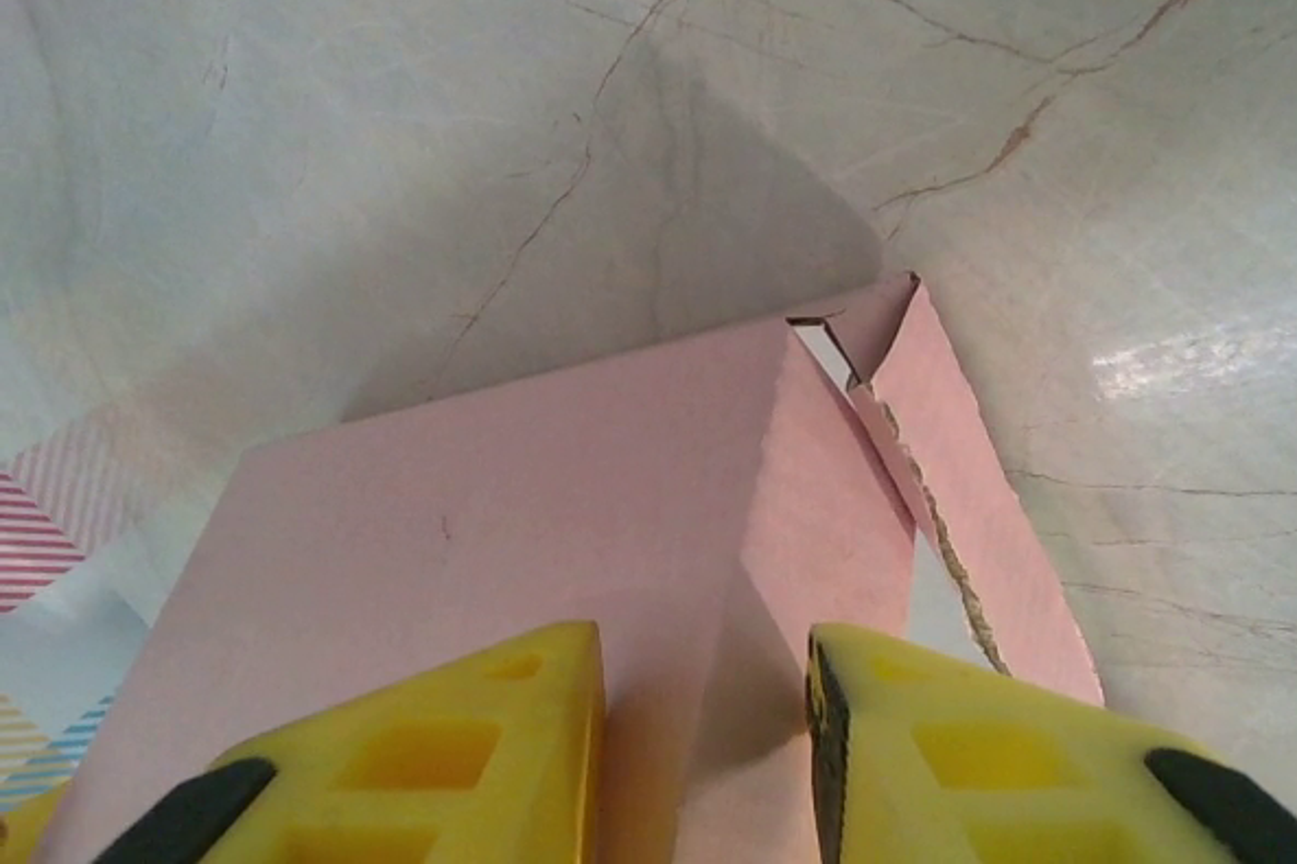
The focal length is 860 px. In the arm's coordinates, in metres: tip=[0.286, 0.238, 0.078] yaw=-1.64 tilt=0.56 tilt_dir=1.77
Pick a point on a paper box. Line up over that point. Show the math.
Paper box: pixel (703, 497)
Where the gripper would land: (703, 666)
Gap right in the image ≈ -0.012 m
Gap up in the image ≈ 0.002 m
Image right, in the arm's axes = (cos(yaw), sin(yaw)) = (cos(-1.64), sin(-1.64)) = (-0.069, -0.998)
Image up, in the arm's axes = (-sin(yaw), cos(yaw)) = (0.998, -0.069)
Move = gap right · image right + gap up · image up = -0.012 · (-0.069, -0.998) + 0.002 · (0.998, -0.069) = (0.003, 0.012) m
Goal = tip + move = (0.286, 0.238) + (0.003, 0.012) = (0.289, 0.250) m
Distance to move = √(0.003² + 0.012²) = 0.012 m
Lined up to begin with (within 0.02 m)? 0.012 < 0.02, so yes
